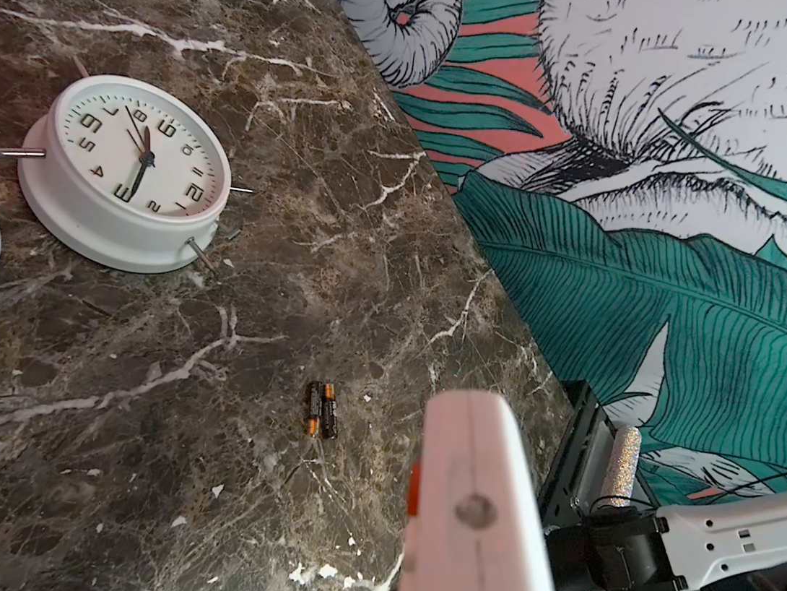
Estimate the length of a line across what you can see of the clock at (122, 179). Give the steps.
True size ≈ 11.7 cm
Edges: (59, 238), (195, 114)
Apparent size = √((195 - 59)² + (238 - 114)²) = 184 px
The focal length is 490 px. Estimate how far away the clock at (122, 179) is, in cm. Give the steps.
Depth = focal length × true size / apparent size = 490 × 11.7 / 184 = 31.2 cm
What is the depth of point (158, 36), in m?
0.408
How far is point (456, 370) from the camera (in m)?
0.555
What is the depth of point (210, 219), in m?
0.328
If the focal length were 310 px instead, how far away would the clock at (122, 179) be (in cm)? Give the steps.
Depth = focal length × true size / apparent size = 310 × 11.7 / 184 = 19.7 cm
